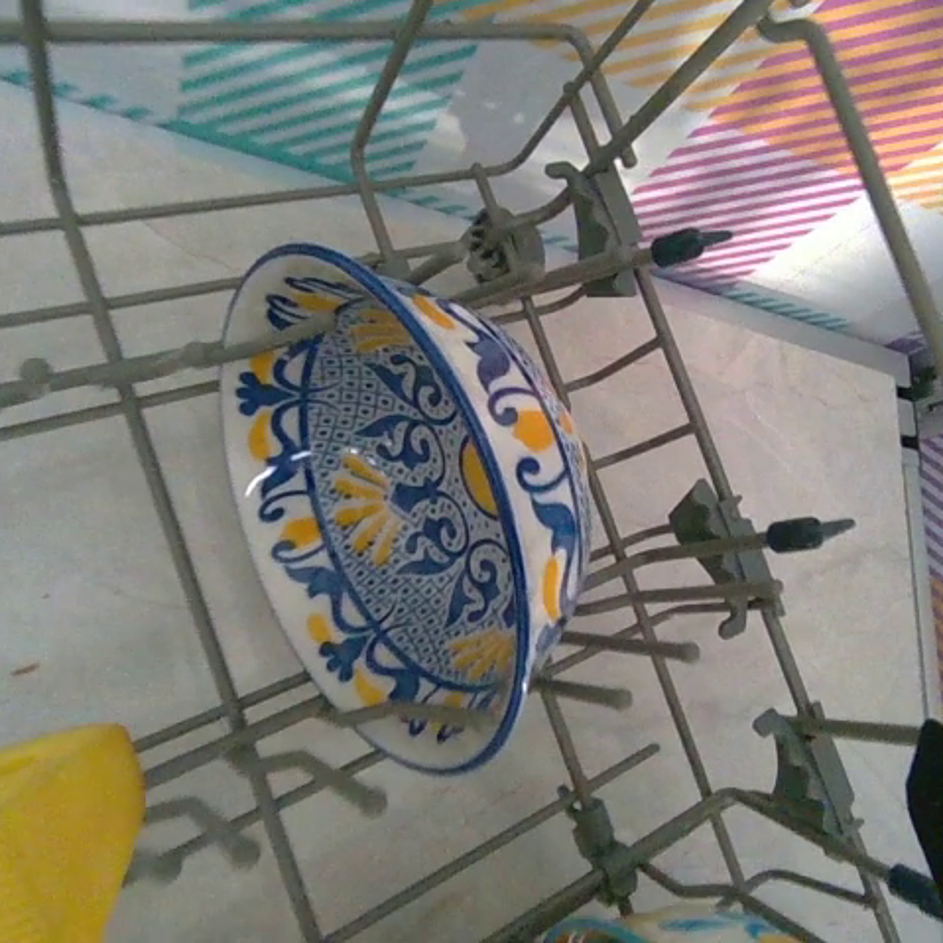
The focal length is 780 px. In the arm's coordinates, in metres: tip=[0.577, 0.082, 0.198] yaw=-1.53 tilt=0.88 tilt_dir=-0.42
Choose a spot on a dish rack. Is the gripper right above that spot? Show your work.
Dish rack: pixel (888, 203)
Where the gripper would land: (266, 736)
Error right in the picture ≈ 0.095 m
Error up in the picture ≈ 0.113 m
Picture right, in the arm's axes = (cos(yaw), sin(yaw)) = (cos(-1.53), sin(-1.53)) = (0.041, -0.999)
Picture up, in the arm's axes = (-sin(yaw), cos(yaw)) = (0.999, 0.041)
Move = error right × picture right + error up × picture up = 0.095 × (0.041, -0.999) + 0.113 × (0.999, 0.041) = (0.117, -0.090) m
Goal = tip + move = (0.577, 0.082) + (0.117, -0.090) = (0.694, -0.008) m
Length of the move = √(0.117² + (-0.090)²) = 0.148 m
Lined up (within 0.02 m)? 0.148 ≥ 0.02, so no
